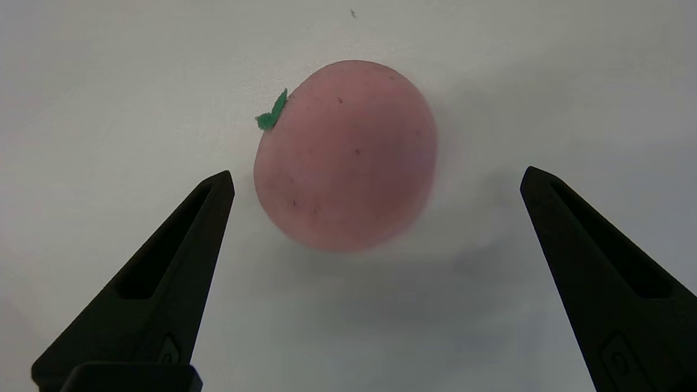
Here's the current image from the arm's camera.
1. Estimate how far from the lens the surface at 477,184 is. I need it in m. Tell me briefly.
Approximately 0.177 m.
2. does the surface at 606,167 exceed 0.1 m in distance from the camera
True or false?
true
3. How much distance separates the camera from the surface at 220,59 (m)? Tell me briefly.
About 0.167 m from the camera.
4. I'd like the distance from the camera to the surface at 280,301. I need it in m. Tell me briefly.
Looks like 0.183 m.
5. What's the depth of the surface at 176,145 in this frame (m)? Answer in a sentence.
It's 0.172 m away.
